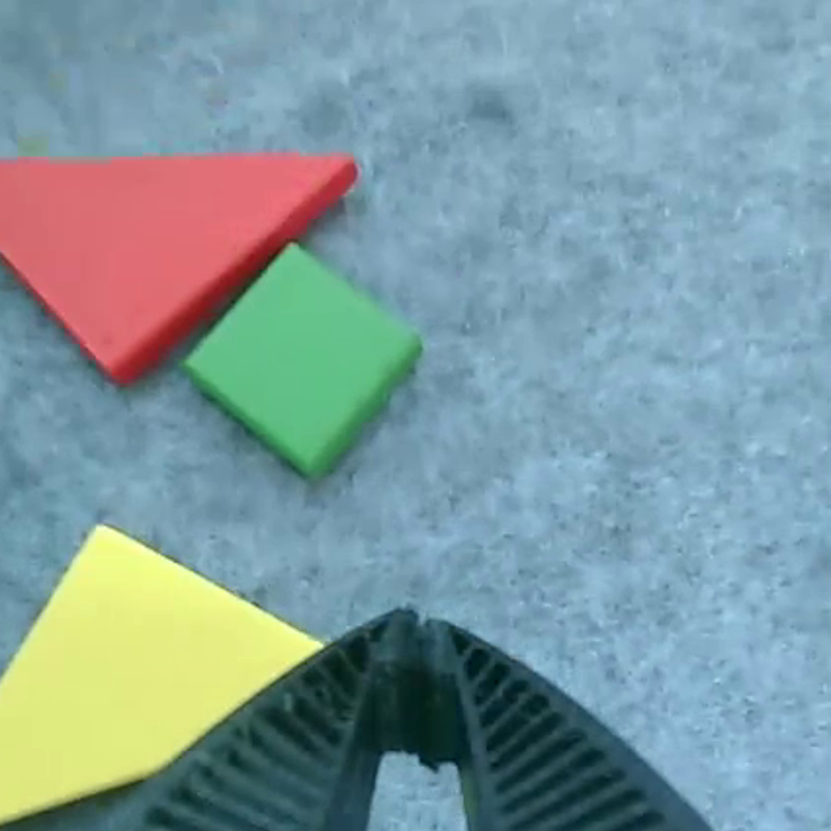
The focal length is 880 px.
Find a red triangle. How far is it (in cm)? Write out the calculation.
Pixel: (131, 245)
Edges: (140, 156), (145, 369)
Span in the image = sqrt((145 - 140)**2 + (369 - 156)**2) = 213 px
True span ~ 4.7 cm
Depth = focal length * true span / span in the image = 880 * 4.7 / 213 = 19.4 cm
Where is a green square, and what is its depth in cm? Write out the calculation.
Pixel: (306, 356)
Edges: (235, 302), (372, 413)
Span in the image = sqrt((372 - 235)**2 + (413 - 302)**2) = 176 px
True span ~ 3.7 cm
Depth = focal length * true span / span in the image = 880 * 3.7 / 176 = 18.5 cm
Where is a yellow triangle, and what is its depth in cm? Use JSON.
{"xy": [139, 654], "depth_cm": 16.8}
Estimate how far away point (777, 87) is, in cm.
19.8
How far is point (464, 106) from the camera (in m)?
0.201
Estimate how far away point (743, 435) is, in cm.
18.1
